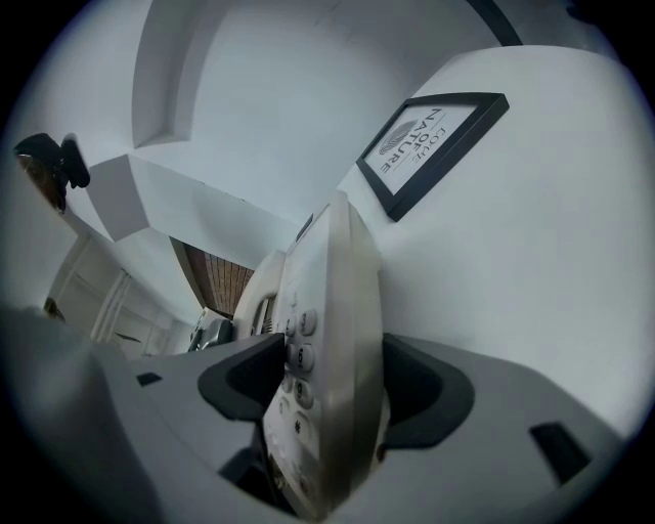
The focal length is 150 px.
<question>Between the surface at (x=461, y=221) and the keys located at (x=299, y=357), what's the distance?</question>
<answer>Just about 0.131 m.</answer>
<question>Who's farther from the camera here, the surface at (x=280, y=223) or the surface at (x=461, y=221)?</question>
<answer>Probably the surface at (x=280, y=223).</answer>
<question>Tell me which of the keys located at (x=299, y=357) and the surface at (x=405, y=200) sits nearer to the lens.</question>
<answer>The keys located at (x=299, y=357) is the nearer one.</answer>
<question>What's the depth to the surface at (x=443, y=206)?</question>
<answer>Roughly 0.100 m.</answer>
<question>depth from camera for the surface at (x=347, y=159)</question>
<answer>0.331 m from the camera.</answer>
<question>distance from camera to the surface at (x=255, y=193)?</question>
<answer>The camera is 0.400 m from the surface at (x=255, y=193).</answer>
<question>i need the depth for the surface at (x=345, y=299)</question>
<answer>I'd say 0.076 m.</answer>
